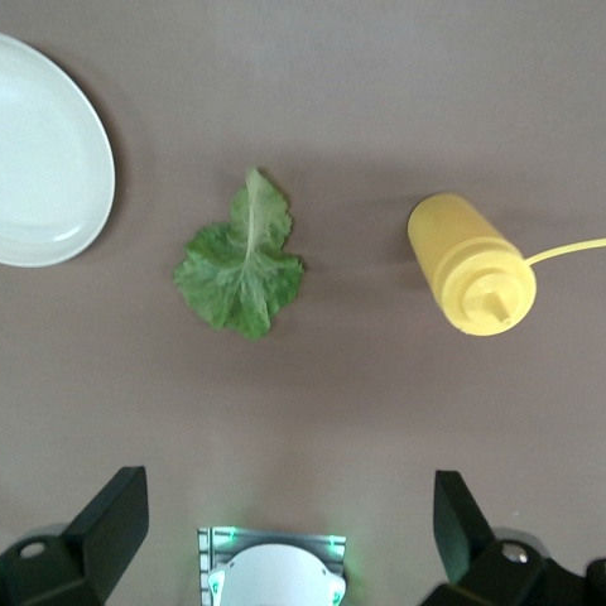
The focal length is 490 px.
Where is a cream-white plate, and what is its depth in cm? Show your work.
Location: (17, 160)
Opposite edges: (17, 41), (17, 265)
Span in the image = 265 - 41 = 224 px
Physical span ≈ 19.8 cm
Depth = focal length · physical span / span in the image = 490 · 19.8 / 224 = 43.3 cm
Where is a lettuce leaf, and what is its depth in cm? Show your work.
Location: (236, 277)
Opposite edges: (208, 226), (294, 298)
Span in the image = √((294 - 208)² + (298 - 226)²) = 112 px
Physical span ≈ 11.0 cm
Depth = focal length · physical span / span in the image = 490 · 11.0 / 112 = 48.1 cm
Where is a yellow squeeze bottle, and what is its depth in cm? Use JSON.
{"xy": [480, 277], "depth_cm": 30.6}
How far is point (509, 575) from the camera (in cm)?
9.7
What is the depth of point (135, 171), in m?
0.449
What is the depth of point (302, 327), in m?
0.515
